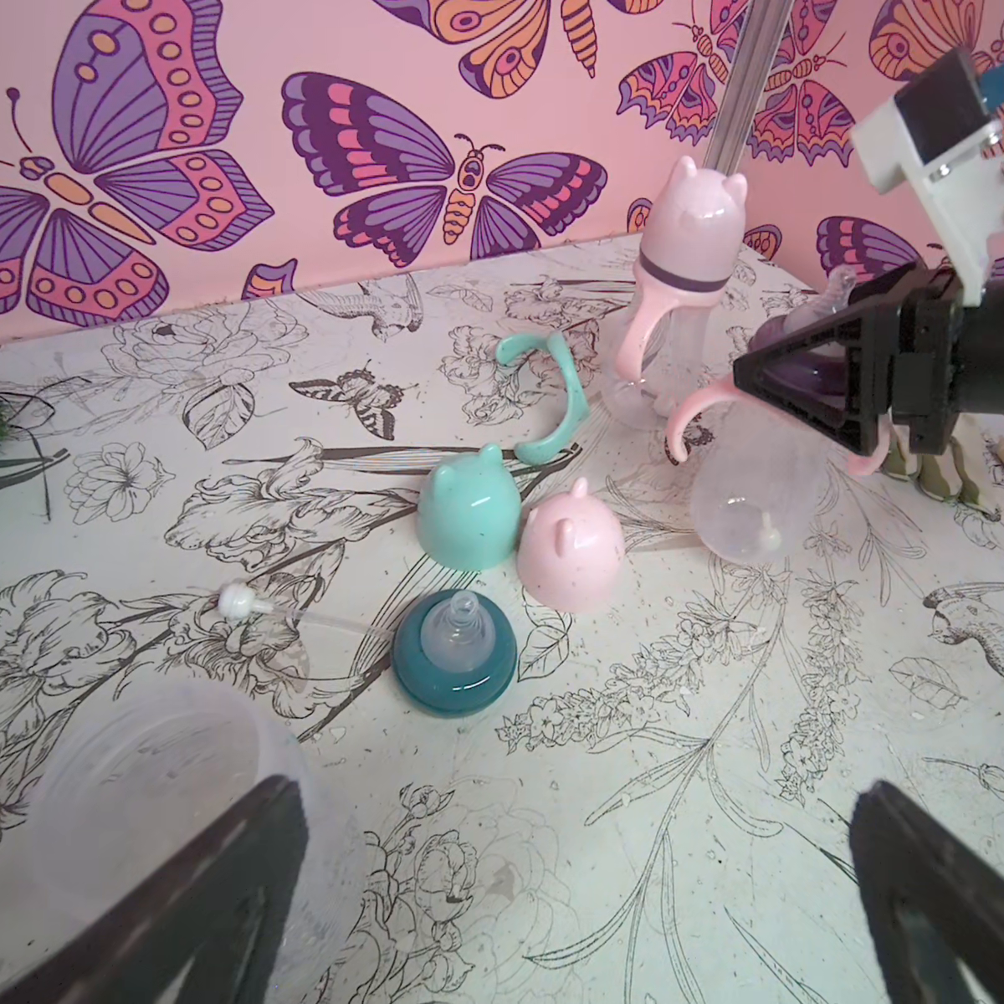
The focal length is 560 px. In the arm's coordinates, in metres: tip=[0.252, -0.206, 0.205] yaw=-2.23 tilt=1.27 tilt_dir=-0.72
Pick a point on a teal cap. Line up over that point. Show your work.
Teal cap: at (469, 514)
Going straight down, the gripper lands at: (497, 987)
Gap right in the image ≈ -0.040 m
Gap up in the image ≈ 0.200 m
Image right, in the arm's axes = (cos(yaw), sin(yaw)) = (cos(-2.23), sin(-2.23)) = (-0.612, -0.790)
Image up, in the arm's axes = (-sin(yaw), cos(yaw)) = (0.790, -0.612)
Move = gap right * image right + gap up * image up = -0.040 * (-0.612, -0.790) + 0.200 * (0.790, -0.612) = (0.182, -0.091) m
Target = tip + move = (0.252, -0.206) + (0.182, -0.091) = (0.434, -0.297) m
Length of the move = sqrt(0.182^2 + (-0.091)^2) = 0.203 m
Lined up to begin with (within 0.02 m)? 0.203 >= 0.02, so no
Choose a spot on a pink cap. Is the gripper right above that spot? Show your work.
Pink cap: at (569, 549)
Going straight down, the gripper lands at: (497, 987)
Gap right in the image ≈ 0.020 m
Gap up in the image ≈ 0.183 m
Image right, in the arm's axes = (cos(yaw), sin(yaw)) = (cos(-2.23), sin(-2.23)) = (-0.612, -0.790)
Image up, in the arm's axes = (-sin(yaw), cos(yaw)) = (0.790, -0.612)
Move = gap right * image right + gap up * image up = 0.020 * (-0.612, -0.790) + 0.183 * (0.790, -0.612) = (0.132, -0.128) m
Target = tip + move = (0.252, -0.206) + (0.132, -0.128) = (0.384, -0.334) m
Length of the move = sqrt(0.132^2 + (-0.128)^2) = 0.184 m
Lined up (within 0.02 m)? 0.184 >= 0.02, so no
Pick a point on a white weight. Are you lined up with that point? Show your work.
White weight: at (234, 600)
Going straight down, the gripper lands at: (497, 987)
Gap right in the image ≈ -0.155 m
Gap up in the image ≈ 0.147 m
Image right, in the arm's axes = (cos(yaw), sin(yaw)) = (cos(-2.23), sin(-2.23)) = (-0.612, -0.790)
Image up, in the arm's axes = (-sin(yaw), cos(yaw)) = (0.790, -0.612)
Move = gap right * image right + gap up * image up = -0.155 * (-0.612, -0.790) + 0.147 * (0.790, -0.612) = (0.211, 0.032) m
Target = tip + move = (0.252, -0.206) + (0.211, 0.032) = (0.463, -0.174) m
Length of the move = sqrt(0.211^2 + 0.032^2) = 0.213 m
Lined up (within 0.02 m)? 0.213 >= 0.02, so no
